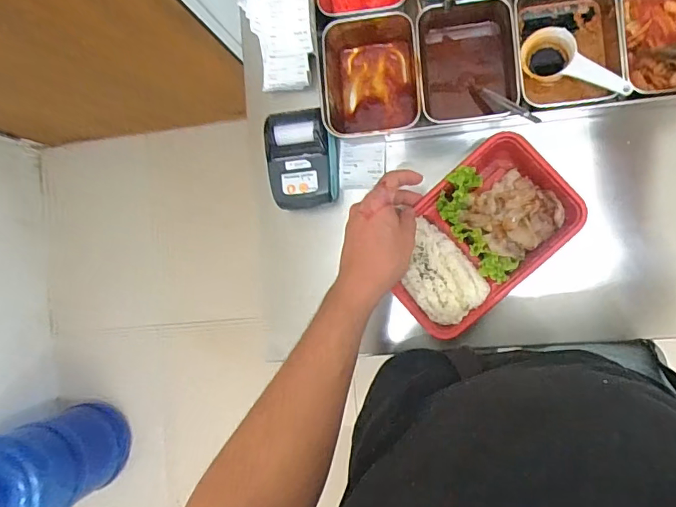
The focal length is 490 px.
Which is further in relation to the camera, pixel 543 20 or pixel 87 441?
pixel 87 441

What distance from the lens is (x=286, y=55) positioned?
588 mm

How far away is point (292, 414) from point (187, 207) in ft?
4.724

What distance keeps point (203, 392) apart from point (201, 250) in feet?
1.636

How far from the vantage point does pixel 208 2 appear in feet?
2.850

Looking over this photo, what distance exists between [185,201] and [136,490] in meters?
0.897

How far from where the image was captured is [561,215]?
52.1cm

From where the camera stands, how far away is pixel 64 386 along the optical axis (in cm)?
145.1

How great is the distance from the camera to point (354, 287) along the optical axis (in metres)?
0.437

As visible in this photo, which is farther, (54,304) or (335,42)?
(54,304)

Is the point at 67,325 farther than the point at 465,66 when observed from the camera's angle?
Yes

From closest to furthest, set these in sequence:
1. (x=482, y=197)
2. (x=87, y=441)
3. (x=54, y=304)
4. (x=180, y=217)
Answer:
(x=482, y=197) → (x=87, y=441) → (x=54, y=304) → (x=180, y=217)

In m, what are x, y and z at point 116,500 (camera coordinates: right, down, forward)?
(-0.623, 0.698, 1.437)

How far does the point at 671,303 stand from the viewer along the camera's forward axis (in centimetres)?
75.6

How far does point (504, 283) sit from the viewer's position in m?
0.517

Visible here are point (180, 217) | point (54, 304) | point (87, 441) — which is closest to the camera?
point (87, 441)

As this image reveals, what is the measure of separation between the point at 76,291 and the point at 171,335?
292 mm

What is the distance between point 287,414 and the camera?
1.243 feet

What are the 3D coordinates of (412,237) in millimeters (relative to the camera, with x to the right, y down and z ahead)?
(76, -16, 486)

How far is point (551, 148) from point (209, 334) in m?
1.139

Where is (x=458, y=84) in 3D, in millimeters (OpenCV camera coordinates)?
(141, -196, 556)

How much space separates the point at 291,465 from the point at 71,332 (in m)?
1.337

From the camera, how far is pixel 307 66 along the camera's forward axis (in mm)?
578
